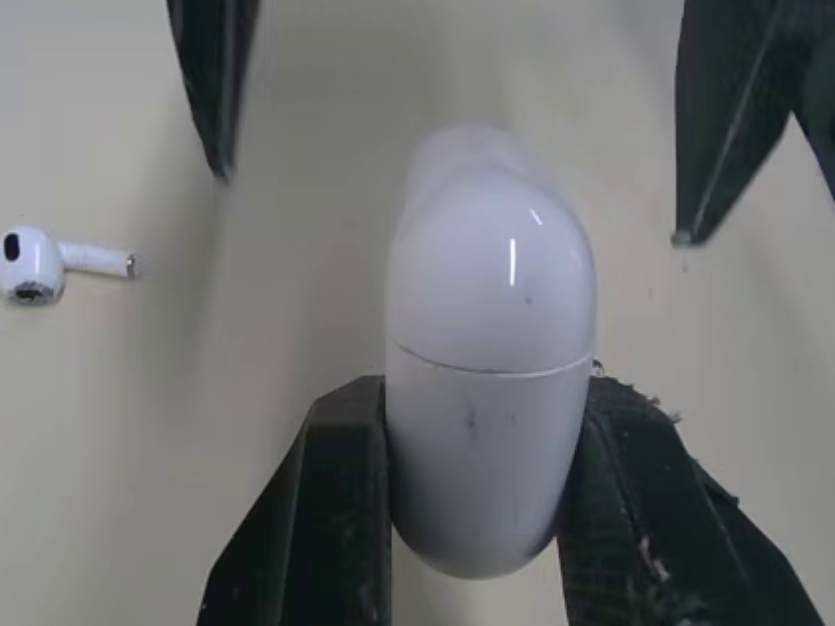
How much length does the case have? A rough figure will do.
The physical length of the case comes to roughly 45 mm.

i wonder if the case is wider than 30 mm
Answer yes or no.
no

